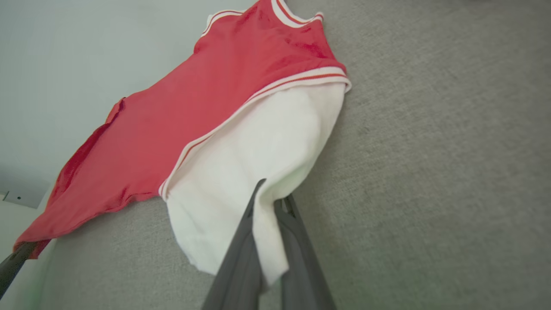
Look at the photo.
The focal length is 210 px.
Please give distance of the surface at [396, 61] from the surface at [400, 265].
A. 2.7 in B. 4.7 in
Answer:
B.
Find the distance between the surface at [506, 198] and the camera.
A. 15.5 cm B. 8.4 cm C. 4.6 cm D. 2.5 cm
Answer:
B.
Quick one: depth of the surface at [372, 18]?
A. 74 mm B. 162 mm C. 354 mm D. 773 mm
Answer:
B.
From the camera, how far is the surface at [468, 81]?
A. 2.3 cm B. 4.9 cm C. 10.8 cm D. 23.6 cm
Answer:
C.
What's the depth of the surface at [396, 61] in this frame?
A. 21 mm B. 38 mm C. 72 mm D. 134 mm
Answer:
D.
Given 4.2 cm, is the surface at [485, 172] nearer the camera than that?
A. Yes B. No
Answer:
B.
